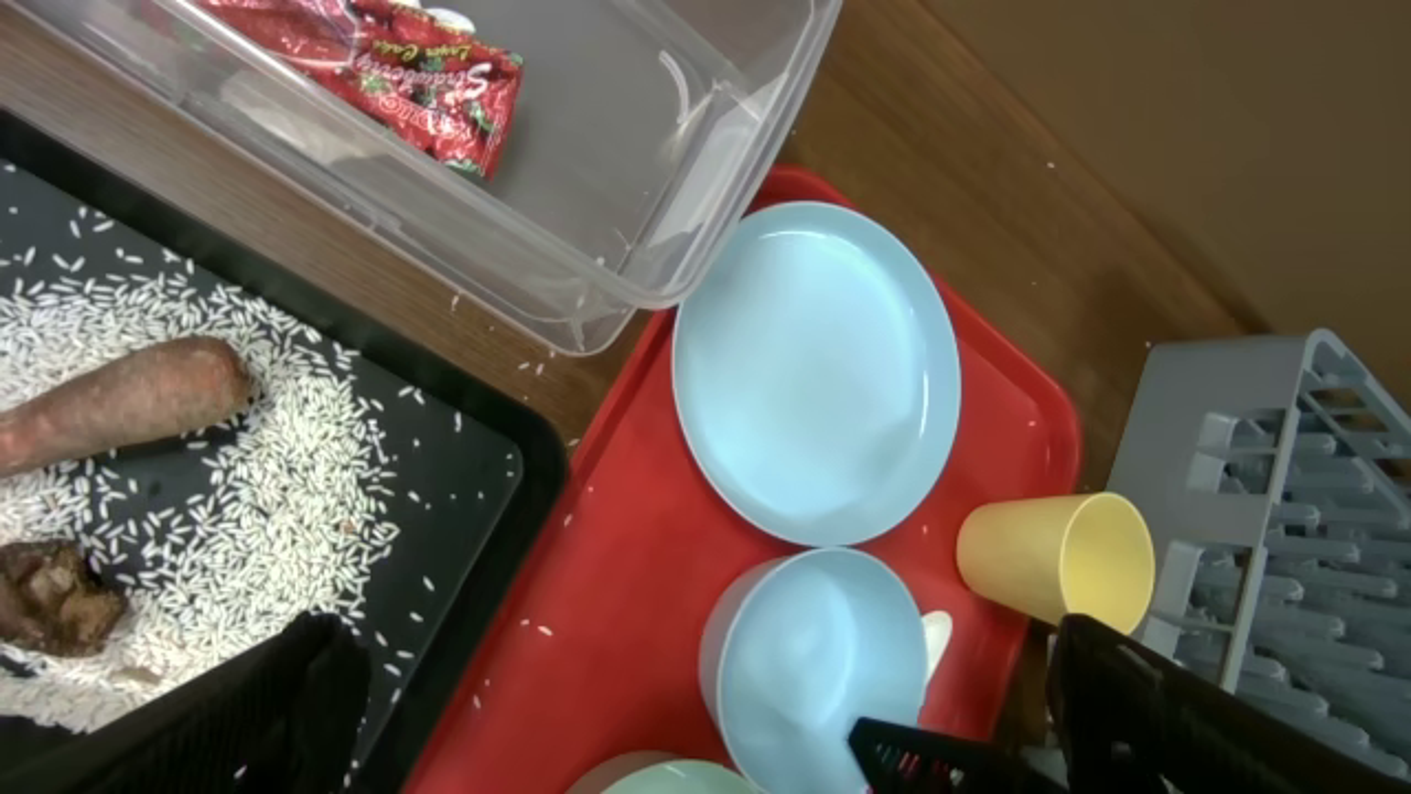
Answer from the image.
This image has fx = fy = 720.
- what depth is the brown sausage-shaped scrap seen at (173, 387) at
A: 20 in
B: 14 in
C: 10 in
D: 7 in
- C
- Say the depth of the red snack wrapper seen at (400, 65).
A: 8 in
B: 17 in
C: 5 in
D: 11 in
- D
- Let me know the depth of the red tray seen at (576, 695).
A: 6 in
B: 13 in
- B
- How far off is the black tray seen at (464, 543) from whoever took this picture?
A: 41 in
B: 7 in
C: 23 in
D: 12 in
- D
